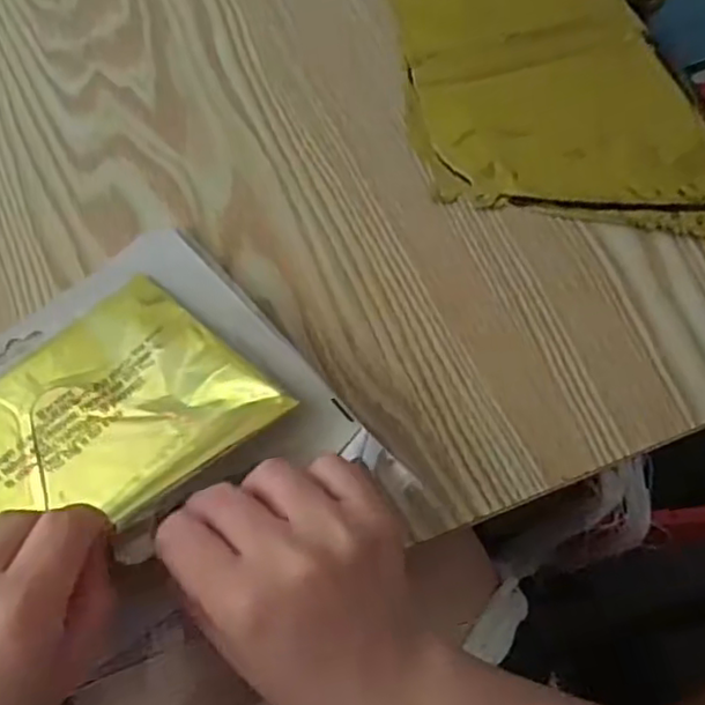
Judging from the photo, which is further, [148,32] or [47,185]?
[148,32]

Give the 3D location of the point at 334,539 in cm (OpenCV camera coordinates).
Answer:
(-0.7, 6.4, 25.4)

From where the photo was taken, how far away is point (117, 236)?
38.8 cm

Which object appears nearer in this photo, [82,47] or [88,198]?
[88,198]

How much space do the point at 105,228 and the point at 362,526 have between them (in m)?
0.224

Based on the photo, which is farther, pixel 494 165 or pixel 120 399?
pixel 494 165

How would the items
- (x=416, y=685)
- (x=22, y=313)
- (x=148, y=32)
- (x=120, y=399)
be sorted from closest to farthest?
(x=416, y=685)
(x=120, y=399)
(x=22, y=313)
(x=148, y=32)

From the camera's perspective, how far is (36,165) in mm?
406

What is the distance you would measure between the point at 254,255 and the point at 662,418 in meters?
0.219

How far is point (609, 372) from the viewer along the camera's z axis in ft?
1.235

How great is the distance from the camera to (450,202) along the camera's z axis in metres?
0.412

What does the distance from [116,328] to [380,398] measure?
12.8 centimetres

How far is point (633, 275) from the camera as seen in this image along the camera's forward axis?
1.320 ft

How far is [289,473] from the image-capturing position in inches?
11.06

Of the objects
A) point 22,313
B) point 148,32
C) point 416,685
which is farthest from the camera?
point 148,32

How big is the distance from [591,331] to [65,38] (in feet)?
1.123

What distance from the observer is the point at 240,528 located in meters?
0.256

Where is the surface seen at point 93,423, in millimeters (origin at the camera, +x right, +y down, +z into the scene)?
(-114, 31, 322)

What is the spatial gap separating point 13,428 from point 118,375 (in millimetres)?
51

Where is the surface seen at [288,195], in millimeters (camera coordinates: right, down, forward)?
(-35, -83, 408)

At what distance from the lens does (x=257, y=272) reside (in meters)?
0.386

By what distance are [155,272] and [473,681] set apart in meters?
0.237

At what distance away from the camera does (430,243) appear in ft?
1.313
